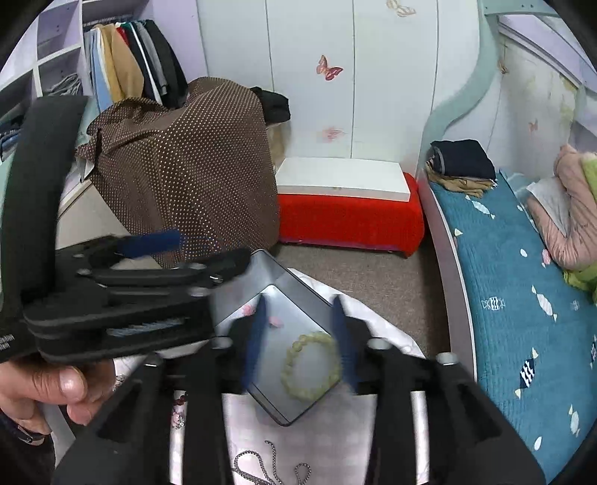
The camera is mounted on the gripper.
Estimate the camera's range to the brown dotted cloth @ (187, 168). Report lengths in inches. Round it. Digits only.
20
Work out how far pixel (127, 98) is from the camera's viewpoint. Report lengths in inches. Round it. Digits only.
23
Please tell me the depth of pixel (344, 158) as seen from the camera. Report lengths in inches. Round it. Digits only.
46
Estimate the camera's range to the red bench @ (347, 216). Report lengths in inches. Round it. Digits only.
40
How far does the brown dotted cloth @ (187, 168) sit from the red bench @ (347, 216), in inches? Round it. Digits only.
28
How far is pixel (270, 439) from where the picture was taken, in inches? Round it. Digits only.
6
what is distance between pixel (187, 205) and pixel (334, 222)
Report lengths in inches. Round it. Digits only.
27
